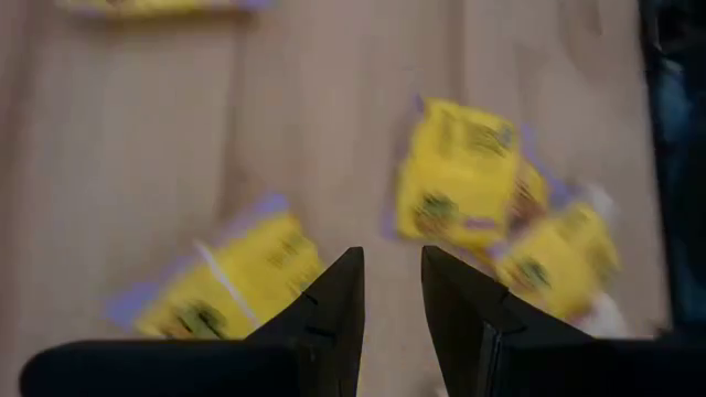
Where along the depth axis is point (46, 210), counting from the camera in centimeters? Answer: approx. 13.4 centimetres
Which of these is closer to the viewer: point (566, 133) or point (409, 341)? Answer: point (409, 341)
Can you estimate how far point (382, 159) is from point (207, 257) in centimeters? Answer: approx. 10.1 centimetres
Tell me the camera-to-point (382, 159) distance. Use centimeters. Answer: approx. 19.5 centimetres
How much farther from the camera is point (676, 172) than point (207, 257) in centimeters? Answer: approx. 15.2 centimetres
